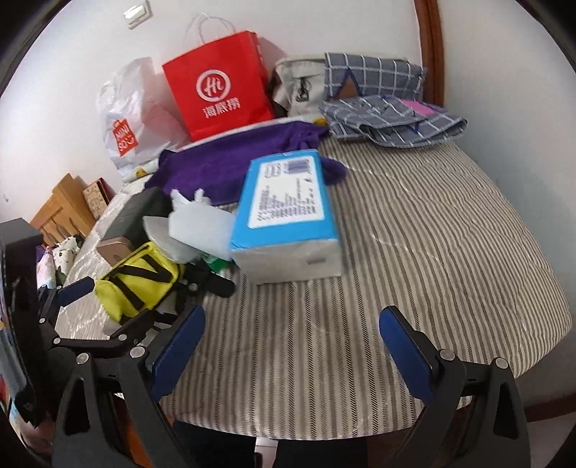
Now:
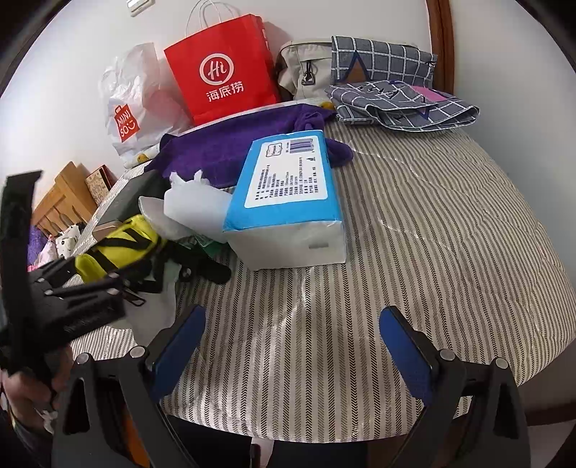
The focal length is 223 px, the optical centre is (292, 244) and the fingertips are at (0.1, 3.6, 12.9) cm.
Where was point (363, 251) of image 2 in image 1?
[356, 264]
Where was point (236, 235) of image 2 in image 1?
[241, 254]
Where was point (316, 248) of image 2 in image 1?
[314, 263]
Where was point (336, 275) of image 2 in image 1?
[333, 287]
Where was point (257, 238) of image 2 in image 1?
[261, 256]
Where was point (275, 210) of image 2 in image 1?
[277, 230]
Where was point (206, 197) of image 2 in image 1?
[210, 218]
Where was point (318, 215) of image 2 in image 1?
[315, 234]
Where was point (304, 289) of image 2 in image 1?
[303, 301]
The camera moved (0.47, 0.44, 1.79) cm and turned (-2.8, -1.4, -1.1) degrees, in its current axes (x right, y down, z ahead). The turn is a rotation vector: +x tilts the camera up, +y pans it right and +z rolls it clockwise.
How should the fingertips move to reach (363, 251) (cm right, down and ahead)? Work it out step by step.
In image 1: (356, 264)
Lens distortion: small
Corrected for the turn = (356, 264) rotated by (2.8, 1.4, 1.1) degrees = (361, 254)
Shift in y = 254 − 251 = 3 px, too small to triangulate
Depth ≈ 19.6 cm
Right of the camera ≈ 6.4 cm
Down from the camera ≈ 0.7 cm
From the fingertips = (right, down, depth) − fingertips = (6.4, 0.7, 19.6) − (0.1, 3.6, 12.9) = (6.3, -2.9, 6.7) cm
Between the fingers? no
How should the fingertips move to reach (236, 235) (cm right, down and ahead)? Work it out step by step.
In image 1: (241, 254)
Lens distortion: small
Corrected for the turn = (241, 254) rotated by (2.8, 1.4, 1.1) degrees = (247, 242)
Shift in x = 247 − 236 = 11 px
Pixels from centre = 247 − 292 = -45 px
Depth = (focal length × move right − pixels from centre × move ahead) ÷ shift = (223 × 0.47 − (-45) × 1.79) ÷ 11 = (104.81 − (-80.55)) ÷ 11 = 185.36 ÷ 11 = 16.9 cm
Right of the camera ≈ -4.4 cm
Down from the camera ≈ -0.7 cm
From the fingertips = (right, down, depth) − fingertips = (-4.4, -0.7, 16.9) − (0.1, 3.6, 12.9) = (-4.5, -4.3, 4.0) cm
Between the fingers? no
